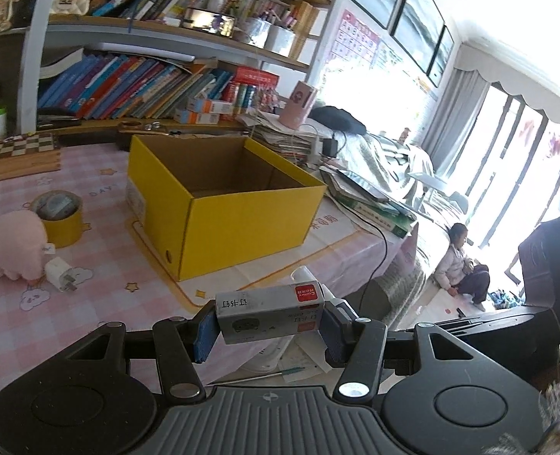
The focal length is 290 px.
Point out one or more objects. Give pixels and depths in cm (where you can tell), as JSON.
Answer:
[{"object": "tape roll", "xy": [58, 218], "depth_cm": 28.7}, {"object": "pink plush", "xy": [6, 245]}, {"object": "small staple box", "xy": [272, 314], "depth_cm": 12.9}, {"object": "white plug", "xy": [60, 273], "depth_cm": 24.3}]

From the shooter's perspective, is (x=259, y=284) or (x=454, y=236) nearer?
(x=259, y=284)

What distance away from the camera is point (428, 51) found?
213.9cm

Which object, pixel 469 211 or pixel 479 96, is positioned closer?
pixel 479 96

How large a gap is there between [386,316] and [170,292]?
0.91 metres

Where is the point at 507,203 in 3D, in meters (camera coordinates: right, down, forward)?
(3.091, -0.362, 2.994)

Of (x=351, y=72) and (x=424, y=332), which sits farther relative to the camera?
(x=351, y=72)

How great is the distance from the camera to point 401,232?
0.69 meters

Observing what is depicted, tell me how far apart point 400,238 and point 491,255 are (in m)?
3.76

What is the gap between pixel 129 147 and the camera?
60.7 centimetres

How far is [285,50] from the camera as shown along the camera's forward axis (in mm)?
868

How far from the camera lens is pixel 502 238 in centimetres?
314.3

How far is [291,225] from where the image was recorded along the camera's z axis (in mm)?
435

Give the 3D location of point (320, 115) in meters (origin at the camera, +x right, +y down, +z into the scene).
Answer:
(0.230, -0.636, 1.539)

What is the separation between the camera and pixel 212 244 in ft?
1.11

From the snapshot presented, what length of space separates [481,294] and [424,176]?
3.997ft

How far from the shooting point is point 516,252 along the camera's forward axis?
3013 millimetres

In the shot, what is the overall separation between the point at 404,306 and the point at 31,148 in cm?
127.7
